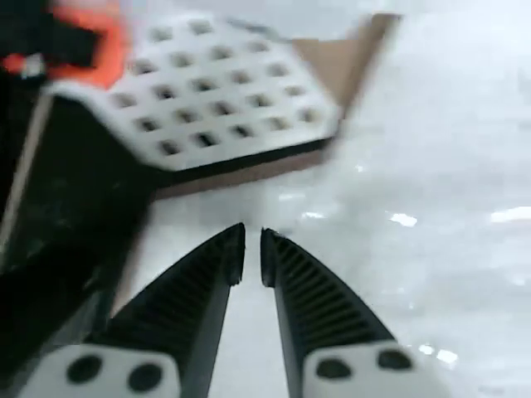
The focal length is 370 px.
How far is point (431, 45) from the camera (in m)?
0.14
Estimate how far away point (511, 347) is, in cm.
16.2
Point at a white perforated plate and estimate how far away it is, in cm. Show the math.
Pixel: (257, 83)
Endpoints: (174, 15), (207, 164)
Span in the image = √((207 − 174)² + (164 − 15)²) = 153 px
True span ≈ 4.7 cm
Depth = focal length × true span ÷ span in the image = 370 × 4.7 ÷ 153 = 11.4 cm
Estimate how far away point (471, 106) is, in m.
0.15
